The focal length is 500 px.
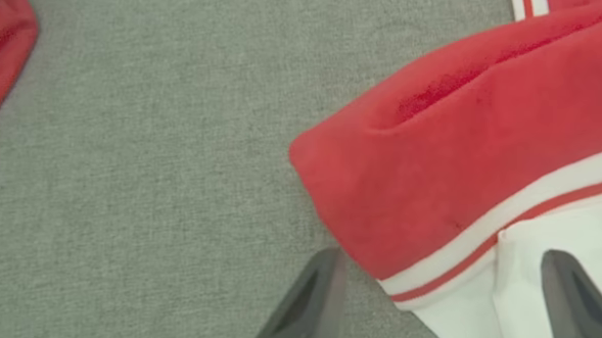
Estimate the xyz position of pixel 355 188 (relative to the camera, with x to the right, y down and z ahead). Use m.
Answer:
(0.016, 0.006, 0.151)

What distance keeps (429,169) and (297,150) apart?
0.141ft

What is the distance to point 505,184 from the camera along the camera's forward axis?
145 millimetres

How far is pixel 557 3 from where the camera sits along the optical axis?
19.7 centimetres

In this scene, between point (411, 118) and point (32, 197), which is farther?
point (32, 197)

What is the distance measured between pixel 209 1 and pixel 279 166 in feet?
0.334

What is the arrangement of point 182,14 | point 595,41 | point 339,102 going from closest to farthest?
point 595,41
point 339,102
point 182,14

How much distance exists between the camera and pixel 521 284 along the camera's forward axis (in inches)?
5.38

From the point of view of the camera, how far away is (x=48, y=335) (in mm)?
185

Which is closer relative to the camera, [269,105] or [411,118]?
[411,118]

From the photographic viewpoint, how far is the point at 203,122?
21.6cm

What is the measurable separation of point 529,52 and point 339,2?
0.110m

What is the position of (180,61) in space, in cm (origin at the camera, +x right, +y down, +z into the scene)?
(-4.9, -4.4, 23.8)

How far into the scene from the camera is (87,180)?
0.215m

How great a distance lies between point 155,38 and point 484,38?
5.97 inches

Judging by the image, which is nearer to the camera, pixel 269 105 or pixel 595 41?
pixel 595 41

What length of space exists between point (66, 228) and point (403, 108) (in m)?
0.133

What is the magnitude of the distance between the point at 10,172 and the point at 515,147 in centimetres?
19.4

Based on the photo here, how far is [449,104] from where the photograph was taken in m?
0.145

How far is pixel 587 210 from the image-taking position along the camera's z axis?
139 mm

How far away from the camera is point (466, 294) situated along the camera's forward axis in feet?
0.497

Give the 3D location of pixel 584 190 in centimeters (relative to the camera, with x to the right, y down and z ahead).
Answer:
(8.7, 0.5, 14.1)

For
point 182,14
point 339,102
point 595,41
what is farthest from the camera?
point 182,14
